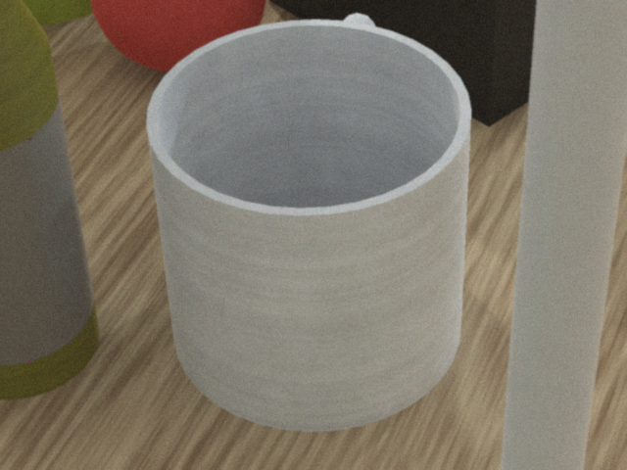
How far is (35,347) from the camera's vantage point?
448 millimetres

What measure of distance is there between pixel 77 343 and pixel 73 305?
1.5 cm

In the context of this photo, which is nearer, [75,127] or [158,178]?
[158,178]

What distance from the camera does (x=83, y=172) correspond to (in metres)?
0.540

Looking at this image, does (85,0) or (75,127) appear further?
(85,0)

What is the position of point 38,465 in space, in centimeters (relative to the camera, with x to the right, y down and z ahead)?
(-7.9, 6.6, 44.0)

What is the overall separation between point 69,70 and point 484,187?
0.561ft

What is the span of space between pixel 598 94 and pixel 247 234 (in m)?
0.205

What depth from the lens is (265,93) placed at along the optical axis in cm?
47.0

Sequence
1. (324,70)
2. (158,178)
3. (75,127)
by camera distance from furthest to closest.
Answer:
(75,127) > (324,70) > (158,178)

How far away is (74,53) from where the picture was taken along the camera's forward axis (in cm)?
59.6

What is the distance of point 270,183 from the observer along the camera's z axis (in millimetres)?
494

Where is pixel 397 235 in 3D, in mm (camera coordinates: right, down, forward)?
(22, 0, 405)

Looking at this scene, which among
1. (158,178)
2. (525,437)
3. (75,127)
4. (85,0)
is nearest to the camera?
(525,437)

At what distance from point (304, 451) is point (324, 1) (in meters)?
0.214

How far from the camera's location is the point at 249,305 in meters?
0.417

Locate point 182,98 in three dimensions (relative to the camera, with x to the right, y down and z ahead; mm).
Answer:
(-38, -40, 447)

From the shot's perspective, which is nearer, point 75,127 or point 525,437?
point 525,437

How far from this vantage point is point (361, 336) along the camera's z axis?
0.423 m

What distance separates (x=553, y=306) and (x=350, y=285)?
182mm

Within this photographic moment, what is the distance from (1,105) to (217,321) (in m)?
0.087

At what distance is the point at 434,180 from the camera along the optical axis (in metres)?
0.403

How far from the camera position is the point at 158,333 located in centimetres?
47.9
